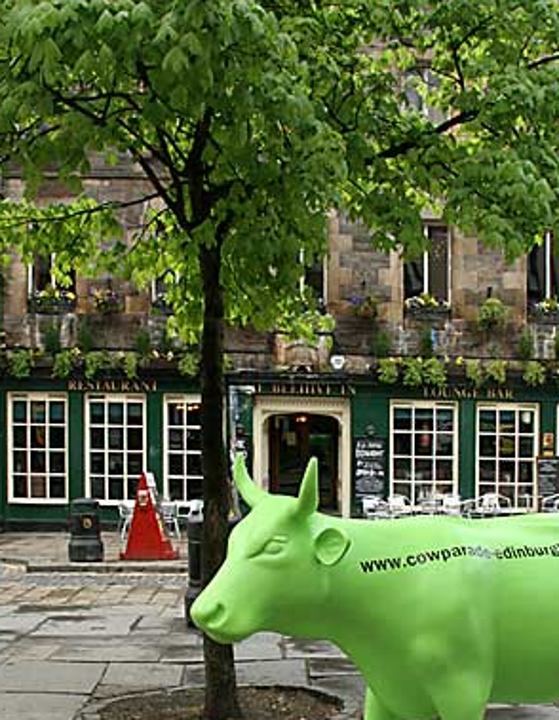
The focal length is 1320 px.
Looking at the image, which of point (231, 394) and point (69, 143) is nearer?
point (69, 143)

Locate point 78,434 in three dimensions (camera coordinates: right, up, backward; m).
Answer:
(-4.25, -1.57, -28.15)

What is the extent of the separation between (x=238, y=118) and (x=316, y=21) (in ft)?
4.80

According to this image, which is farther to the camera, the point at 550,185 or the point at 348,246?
the point at 348,246

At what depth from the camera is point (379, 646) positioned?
6.32m

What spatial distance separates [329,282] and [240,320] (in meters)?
16.3

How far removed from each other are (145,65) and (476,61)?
312 centimetres

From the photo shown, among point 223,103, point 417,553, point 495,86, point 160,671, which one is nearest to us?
point 417,553

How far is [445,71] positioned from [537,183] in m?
1.68

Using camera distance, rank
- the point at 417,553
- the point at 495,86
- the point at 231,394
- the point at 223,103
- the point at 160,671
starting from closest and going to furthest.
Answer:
1. the point at 417,553
2. the point at 223,103
3. the point at 495,86
4. the point at 160,671
5. the point at 231,394

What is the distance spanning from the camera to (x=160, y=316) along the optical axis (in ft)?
92.2

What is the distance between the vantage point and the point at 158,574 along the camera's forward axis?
68.2 feet

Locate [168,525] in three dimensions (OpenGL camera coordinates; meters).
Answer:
(-2.23, -3.32, -26.75)

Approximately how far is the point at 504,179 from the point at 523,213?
0.29 m

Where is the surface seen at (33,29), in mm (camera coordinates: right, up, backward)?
(-1384, 1859, -7391)

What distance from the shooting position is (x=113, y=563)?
21.7 meters

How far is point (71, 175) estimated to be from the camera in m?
9.26

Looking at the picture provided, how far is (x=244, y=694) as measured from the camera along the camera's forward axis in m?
10.9

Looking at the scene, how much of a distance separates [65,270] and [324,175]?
4497 mm

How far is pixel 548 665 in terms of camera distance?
260 inches

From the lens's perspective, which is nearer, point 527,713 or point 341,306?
point 527,713

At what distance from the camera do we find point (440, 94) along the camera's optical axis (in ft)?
35.0

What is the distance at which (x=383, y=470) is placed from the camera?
28.2m
